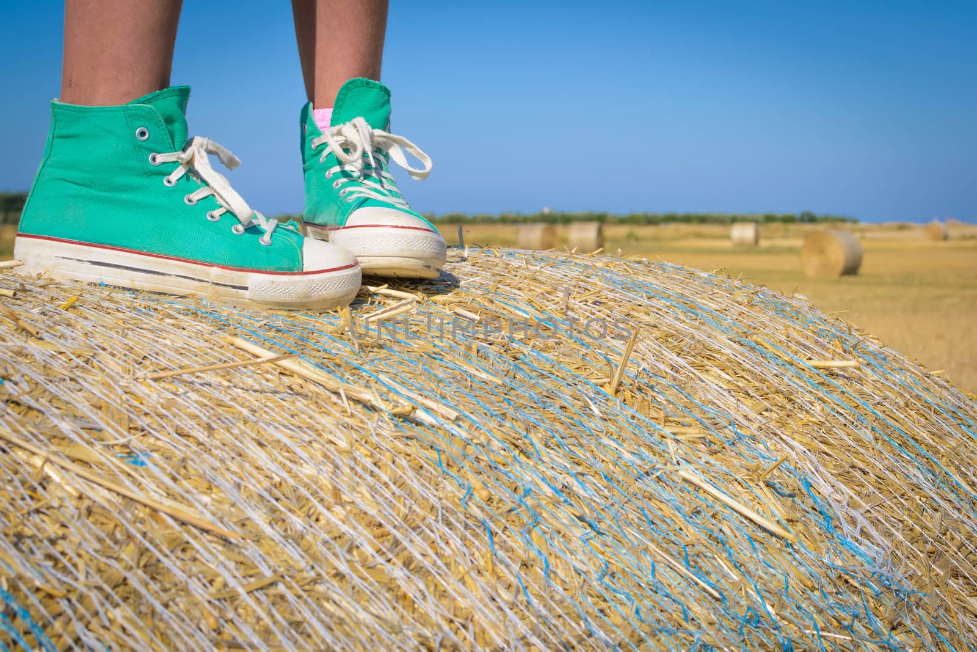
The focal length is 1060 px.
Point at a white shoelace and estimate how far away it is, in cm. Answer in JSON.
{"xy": [215, 184], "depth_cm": 79.5}
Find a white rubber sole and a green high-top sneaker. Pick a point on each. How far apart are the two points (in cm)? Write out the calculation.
White rubber sole: at (187, 275), depth ≈ 77.6 cm
Green high-top sneaker: at (163, 215), depth ≈ 77.6 cm
Offset in the image plane ≈ 4.7 cm
Depth offset = 77.6 - 77.6 = 0.0 cm
Distance = √(offset in the image plane² + depth offset²) = √(4.7² + 0.0²) = 4.7 cm
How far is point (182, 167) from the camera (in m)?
0.792
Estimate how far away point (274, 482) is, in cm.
62.4
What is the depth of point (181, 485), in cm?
60.9
